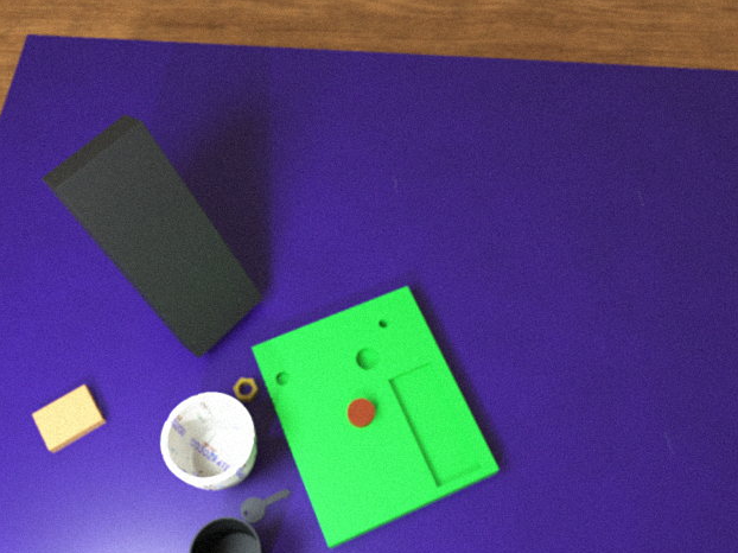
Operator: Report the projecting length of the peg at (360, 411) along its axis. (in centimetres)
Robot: 1.0
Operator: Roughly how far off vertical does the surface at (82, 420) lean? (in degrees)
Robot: 89
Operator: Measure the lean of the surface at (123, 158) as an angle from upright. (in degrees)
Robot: 29
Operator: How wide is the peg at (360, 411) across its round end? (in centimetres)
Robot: 2.4
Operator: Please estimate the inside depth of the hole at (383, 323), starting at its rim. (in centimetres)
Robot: 0.9
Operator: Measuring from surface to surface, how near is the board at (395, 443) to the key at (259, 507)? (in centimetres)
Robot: 1.4
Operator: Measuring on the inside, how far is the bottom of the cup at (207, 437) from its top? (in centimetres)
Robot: 6.6
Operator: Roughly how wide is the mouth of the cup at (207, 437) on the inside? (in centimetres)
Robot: 6.5
